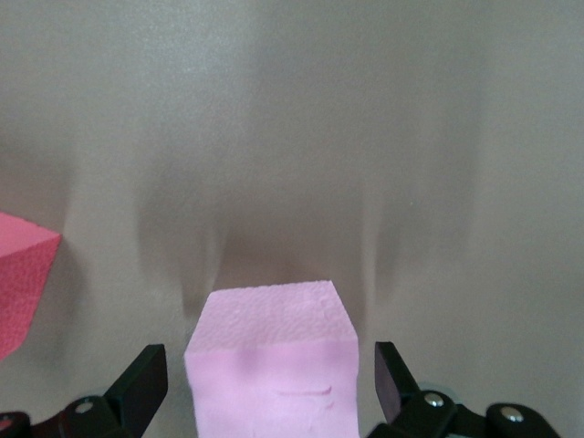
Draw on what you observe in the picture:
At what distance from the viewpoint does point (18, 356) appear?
0.166 metres

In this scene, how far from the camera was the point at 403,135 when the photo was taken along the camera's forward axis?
0.533 ft

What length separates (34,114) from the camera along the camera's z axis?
0.152m

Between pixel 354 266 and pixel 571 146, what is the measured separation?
11.9cm

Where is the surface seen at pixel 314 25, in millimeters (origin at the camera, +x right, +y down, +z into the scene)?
(9, -84, 152)

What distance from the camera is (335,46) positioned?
154 mm

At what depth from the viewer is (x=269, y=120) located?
6.23 inches

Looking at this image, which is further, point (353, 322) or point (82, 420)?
point (353, 322)

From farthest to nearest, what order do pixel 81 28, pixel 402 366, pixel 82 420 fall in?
pixel 81 28, pixel 402 366, pixel 82 420

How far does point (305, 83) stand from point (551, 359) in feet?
0.635

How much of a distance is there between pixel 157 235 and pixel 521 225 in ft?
0.580

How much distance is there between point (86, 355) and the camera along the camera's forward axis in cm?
16.8

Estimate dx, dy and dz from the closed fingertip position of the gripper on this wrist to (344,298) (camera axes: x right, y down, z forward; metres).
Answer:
(0.036, -0.021, 0.011)

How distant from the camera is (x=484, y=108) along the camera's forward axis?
0.531 feet

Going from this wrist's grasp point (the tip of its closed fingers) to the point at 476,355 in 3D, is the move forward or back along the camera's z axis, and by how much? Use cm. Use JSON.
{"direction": "forward", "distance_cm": 2.2}

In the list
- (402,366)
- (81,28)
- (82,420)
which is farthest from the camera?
(81,28)

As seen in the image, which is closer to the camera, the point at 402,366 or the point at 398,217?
the point at 402,366

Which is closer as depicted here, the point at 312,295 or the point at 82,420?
the point at 82,420

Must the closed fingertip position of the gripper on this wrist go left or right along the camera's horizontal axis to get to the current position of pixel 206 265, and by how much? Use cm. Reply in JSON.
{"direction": "left", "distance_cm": 3.1}

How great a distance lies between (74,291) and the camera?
0.541 feet

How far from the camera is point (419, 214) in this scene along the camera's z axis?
17.0 centimetres

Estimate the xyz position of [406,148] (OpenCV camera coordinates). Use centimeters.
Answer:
(5.2, -3.4, 16.4)

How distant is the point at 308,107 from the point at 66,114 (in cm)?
10.6

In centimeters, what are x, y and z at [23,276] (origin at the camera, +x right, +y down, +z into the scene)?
(-11.1, 2.3, 14.3)

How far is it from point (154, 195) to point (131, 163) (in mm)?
17

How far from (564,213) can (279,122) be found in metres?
0.147

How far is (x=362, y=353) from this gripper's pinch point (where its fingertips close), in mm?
50
